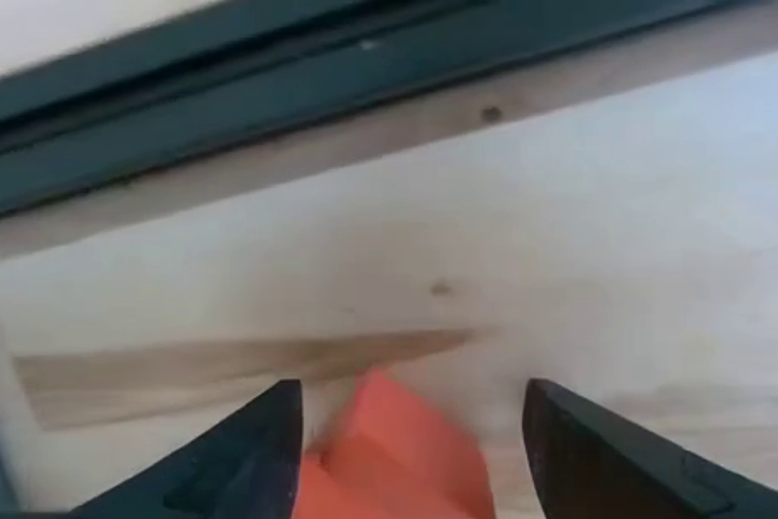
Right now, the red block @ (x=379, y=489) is 18 millimeters from the gripper tips.
